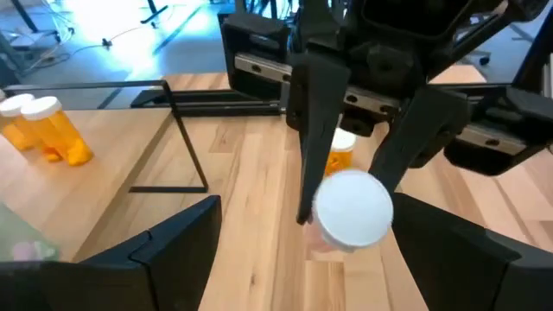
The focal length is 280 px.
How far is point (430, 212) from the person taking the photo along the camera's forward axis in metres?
0.086

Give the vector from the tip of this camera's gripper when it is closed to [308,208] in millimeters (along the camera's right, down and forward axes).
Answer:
(3, 4, 17)

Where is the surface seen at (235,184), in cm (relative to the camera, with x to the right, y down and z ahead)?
(-6.7, 4.0, 42.5)

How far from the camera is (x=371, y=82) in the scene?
16.0cm

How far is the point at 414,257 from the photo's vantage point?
0.293 ft

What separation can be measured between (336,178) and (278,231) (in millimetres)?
278

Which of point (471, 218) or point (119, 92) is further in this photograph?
point (119, 92)

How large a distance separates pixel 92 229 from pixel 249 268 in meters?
0.176

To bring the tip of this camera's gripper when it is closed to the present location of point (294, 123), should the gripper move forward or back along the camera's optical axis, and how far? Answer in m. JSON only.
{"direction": "forward", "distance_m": 0.071}

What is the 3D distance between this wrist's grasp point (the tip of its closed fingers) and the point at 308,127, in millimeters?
43

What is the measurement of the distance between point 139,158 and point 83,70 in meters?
3.161

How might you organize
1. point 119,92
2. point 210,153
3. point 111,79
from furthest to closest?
point 111,79
point 119,92
point 210,153

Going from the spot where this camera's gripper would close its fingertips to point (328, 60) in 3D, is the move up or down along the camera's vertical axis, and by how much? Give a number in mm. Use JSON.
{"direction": "up", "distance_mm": 69}

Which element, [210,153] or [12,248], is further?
[210,153]

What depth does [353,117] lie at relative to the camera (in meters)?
0.188

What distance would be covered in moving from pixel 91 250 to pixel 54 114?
117 mm

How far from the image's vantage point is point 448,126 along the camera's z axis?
0.139 m

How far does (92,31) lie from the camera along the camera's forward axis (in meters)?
3.421

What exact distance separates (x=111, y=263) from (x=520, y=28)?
3.734 meters

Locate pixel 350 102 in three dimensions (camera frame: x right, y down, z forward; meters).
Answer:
(0.043, -0.034, 0.171)

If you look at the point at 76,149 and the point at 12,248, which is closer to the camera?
the point at 12,248

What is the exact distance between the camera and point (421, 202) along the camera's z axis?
9.5cm

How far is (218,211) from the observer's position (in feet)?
0.331

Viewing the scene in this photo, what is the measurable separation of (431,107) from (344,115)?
64mm

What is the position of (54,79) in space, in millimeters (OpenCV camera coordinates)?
(-2109, -735, 2598)

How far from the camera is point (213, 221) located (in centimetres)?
9.5

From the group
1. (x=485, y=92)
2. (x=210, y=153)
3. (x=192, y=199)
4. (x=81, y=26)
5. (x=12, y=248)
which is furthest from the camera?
(x=81, y=26)
